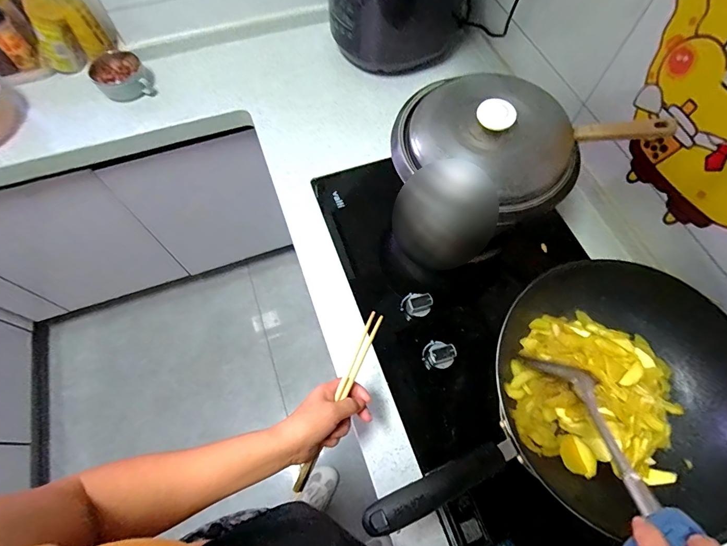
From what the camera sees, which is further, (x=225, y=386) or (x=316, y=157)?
(x=225, y=386)

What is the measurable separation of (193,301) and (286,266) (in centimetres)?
38.4

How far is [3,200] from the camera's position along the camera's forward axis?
88.9cm

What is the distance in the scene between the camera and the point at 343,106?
0.897 meters

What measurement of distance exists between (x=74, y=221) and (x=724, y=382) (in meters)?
1.409

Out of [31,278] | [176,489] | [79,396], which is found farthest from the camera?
[79,396]

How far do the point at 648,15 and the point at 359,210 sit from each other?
0.537m

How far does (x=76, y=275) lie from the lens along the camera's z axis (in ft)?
3.992

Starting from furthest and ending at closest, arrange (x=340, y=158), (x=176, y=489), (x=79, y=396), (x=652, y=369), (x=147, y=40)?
(x=79, y=396) > (x=147, y=40) > (x=340, y=158) > (x=652, y=369) > (x=176, y=489)

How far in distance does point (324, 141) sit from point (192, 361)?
3.363 ft

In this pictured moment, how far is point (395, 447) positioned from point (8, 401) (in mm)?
1424

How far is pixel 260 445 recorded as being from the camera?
16.27 inches

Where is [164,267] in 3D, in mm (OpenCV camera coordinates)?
(-716, -21, 1370)

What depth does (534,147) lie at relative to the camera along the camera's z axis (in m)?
0.533

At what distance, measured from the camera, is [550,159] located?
536 mm

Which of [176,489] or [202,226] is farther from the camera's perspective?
[202,226]

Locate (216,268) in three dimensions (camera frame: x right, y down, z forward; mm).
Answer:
(-575, -17, 1490)

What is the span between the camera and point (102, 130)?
2.698 feet

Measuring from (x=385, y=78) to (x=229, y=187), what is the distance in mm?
563

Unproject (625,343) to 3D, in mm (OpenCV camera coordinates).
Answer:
(367, 99, 528)

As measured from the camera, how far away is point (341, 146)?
846mm

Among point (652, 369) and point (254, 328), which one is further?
point (254, 328)

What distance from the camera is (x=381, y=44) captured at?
0.891 meters
